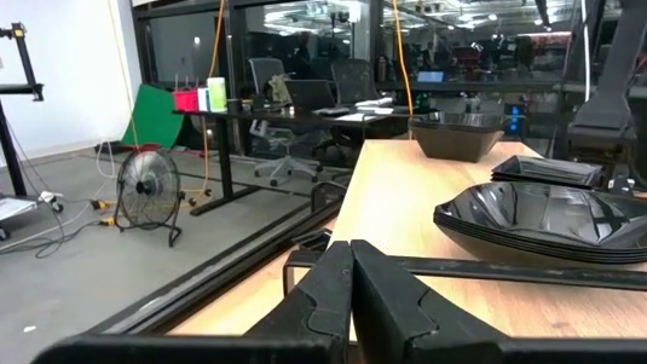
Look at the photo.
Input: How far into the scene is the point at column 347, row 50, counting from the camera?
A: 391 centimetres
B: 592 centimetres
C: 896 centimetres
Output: A: 391 centimetres
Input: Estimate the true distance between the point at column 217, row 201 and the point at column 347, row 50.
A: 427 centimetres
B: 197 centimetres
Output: B: 197 centimetres
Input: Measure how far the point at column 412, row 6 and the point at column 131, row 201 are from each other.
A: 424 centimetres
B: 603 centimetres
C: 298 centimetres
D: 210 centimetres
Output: C: 298 centimetres
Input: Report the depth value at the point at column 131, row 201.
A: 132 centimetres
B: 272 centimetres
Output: B: 272 centimetres
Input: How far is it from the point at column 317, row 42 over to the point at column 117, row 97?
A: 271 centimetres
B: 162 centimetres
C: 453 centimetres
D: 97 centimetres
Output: A: 271 centimetres
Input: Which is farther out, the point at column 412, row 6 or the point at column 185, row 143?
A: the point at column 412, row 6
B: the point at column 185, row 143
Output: B: the point at column 185, row 143
